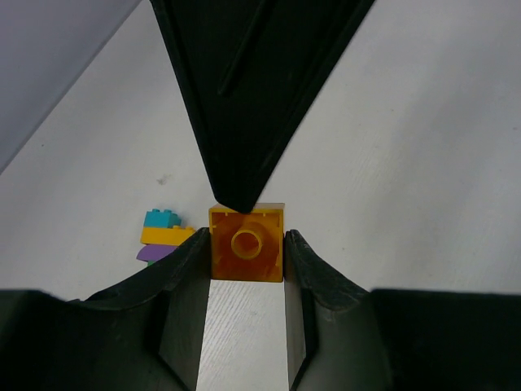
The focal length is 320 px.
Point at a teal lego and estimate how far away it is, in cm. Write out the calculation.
Position in the image: (158, 219)
Endpoints: (145, 217), (180, 219)
Span in pixels = sqrt((180 - 145)^2 + (219 - 217)^2) = 35 px
Actual span: about 4.1 cm
Distance from the camera = focal length * actual span / span in pixels = 320 * 4.1 / 35 = 37.5 cm
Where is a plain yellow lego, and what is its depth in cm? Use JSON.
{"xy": [172, 236], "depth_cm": 36.1}
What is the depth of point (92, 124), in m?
0.489
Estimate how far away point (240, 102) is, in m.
0.092
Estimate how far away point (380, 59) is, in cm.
41.5
